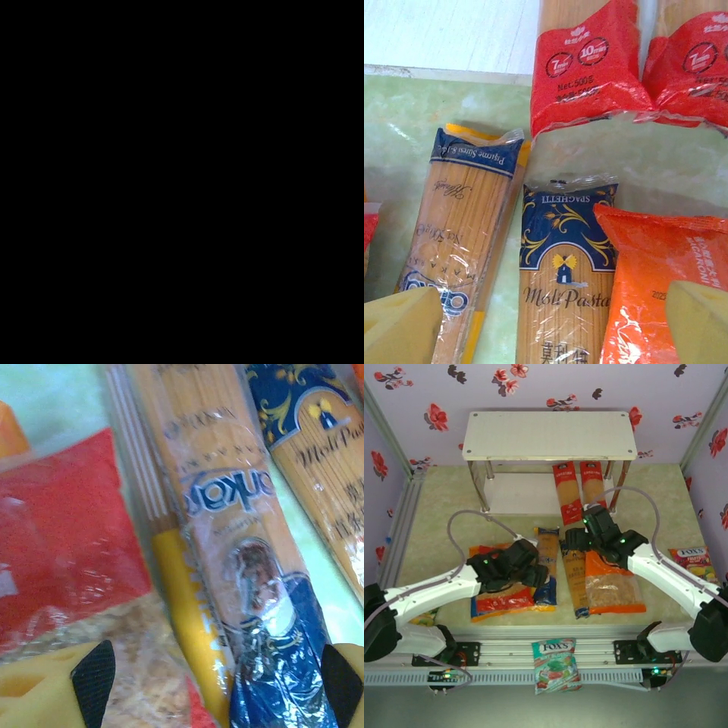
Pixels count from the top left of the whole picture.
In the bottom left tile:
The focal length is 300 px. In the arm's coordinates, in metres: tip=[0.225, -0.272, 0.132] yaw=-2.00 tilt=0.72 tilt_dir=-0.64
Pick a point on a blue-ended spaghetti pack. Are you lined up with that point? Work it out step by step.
Blue-ended spaghetti pack: at (238, 554)
Going straight down, the gripper lands at: (191, 621)
Offset right in the image ≈ 0.022 m
Offset up in the image ≈ 0.039 m
Image right, in the arm's axes = (cos(yaw), sin(yaw)) = (cos(-2.00), sin(-2.00)) = (-0.416, -0.909)
Image up, in the arm's axes = (-sin(yaw), cos(yaw)) = (0.909, -0.416)
Move = offset right * image right + offset up * image up = 0.022 * (-0.416, -0.909) + 0.039 * (0.909, -0.416) = (0.026, -0.036) m
Goal = tip + move = (0.225, -0.272) + (0.026, -0.036) = (0.251, -0.308) m
Length of the move = sqrt(0.026^2 + (-0.036)^2) = 0.044 m
Lined up (within 0.02 m)? 0.044 >= 0.02, so no
